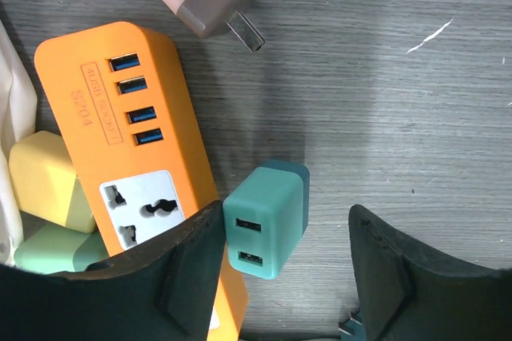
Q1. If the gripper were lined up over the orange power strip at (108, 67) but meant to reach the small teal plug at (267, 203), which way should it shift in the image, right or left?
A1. right

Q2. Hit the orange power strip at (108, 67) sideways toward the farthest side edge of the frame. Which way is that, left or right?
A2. right

